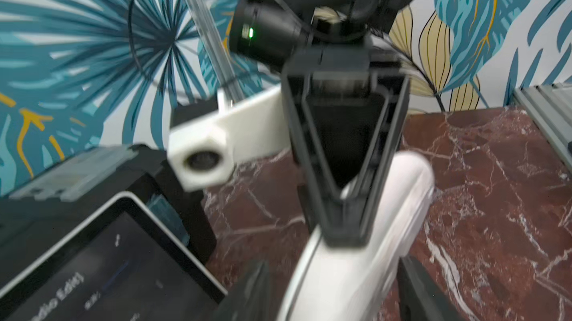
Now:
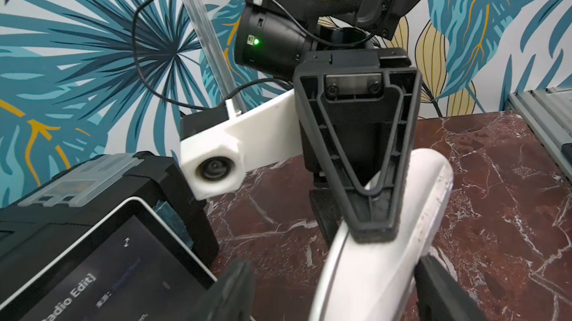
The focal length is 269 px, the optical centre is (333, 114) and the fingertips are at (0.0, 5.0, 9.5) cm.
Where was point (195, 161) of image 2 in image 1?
[183, 153]
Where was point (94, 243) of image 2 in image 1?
[83, 240]
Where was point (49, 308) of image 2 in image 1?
[34, 309]
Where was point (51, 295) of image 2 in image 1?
[37, 295]
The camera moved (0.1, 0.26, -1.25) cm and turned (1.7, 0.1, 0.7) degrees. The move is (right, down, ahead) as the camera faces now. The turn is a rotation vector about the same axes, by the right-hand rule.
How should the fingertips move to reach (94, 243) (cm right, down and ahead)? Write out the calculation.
Match in image 1: (83, 240)
Lens distortion: small
Without the rotation = (83, 240) rotated by (-1.7, -0.1, -0.7) degrees = (80, 253)
Shift in x = 80 - 94 = -14 px
Pixels from centre = 80 - 333 = -253 px
Depth = (focal length × move right - pixels from centre × move ahead) / shift = (269 × 0.1 - (-253) × (-1.25)) / (-14) = (26.9 - 316.25) / (-14) = -289.35 / (-14) = 20.7 cm
Right of the camera ≈ -18.5 cm
Down from the camera ≈ 9.3 cm
Offset = (right, down, depth) - fingertips = (-18.5, 9.3, 20.7) - (0.0, 5.0, 9.5) = (-18.5, 4.3, 11.2) cm
Between the fingers? no
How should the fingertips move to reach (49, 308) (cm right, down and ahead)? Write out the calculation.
Match in image 1: (34, 309)
Lens distortion: small
Without the rotation = (34, 309) rotated by (-1.7, -0.1, -0.7) degrees = (29, 326)
Shift in x = 29 - 49 = -20 px
Pixels from centre = 29 - 333 = -304 px
Depth = (focal length × move right - pixels from centre × move ahead) / shift = (269 × 0.1 - (-304) × (-1.25)) / (-20) = (26.9 - 380) / (-20) = -353.1 / (-20) = 17.7 cm
Right of the camera ≈ -18.7 cm
Down from the camera ≈ 12.0 cm
Offset = (right, down, depth) - fingertips = (-18.7, 12.0, 17.7) - (0.0, 5.0, 9.5) = (-18.7, 7.0, 8.2) cm
Between the fingers? no
